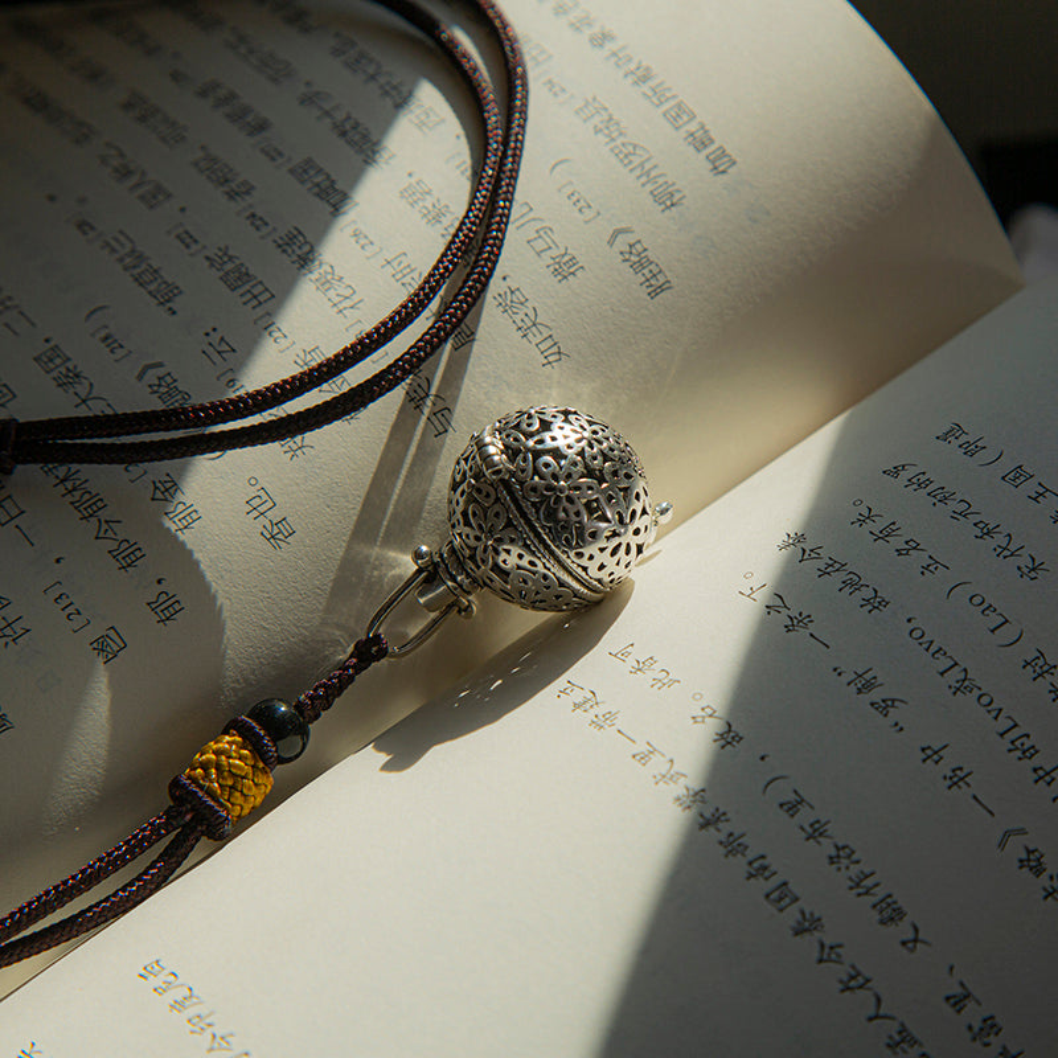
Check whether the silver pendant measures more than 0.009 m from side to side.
Yes.
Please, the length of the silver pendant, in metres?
That's around 0.031 m.
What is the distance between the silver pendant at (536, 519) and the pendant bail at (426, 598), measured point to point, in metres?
~0.014 m
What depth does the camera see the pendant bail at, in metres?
About 0.131 m from the camera.
